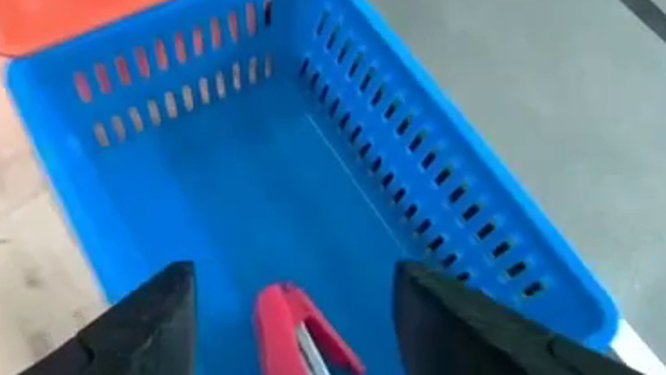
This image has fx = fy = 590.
the depth at the red stapler at (295,348) in cm? Return JSON.
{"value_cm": 17.7}
Pixel (125,210) and pixel (27,69): which one is nearer to the camera? Return JSON.
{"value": "pixel (27,69)"}
Where along the depth axis is the blue basket at (452,235), counting from the camera in cm? Return JSON.
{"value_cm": 19.8}
What distance is pixel (2,247) from the camera at in cm? Return JSON.
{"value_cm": 19.2}
What's the camera's distance to pixel (367,146) in cm? Return JSON.
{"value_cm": 22.0}
How much distance separates the camera from pixel (118,112) in cm? Return JSON.
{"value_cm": 20.0}
Give me the range from the camera to pixel (284,127). Use cm. Return JSON.
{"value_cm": 22.8}
camera to pixel (513,44) distance pls
Use cm. Return JSON.
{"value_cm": 147.0}
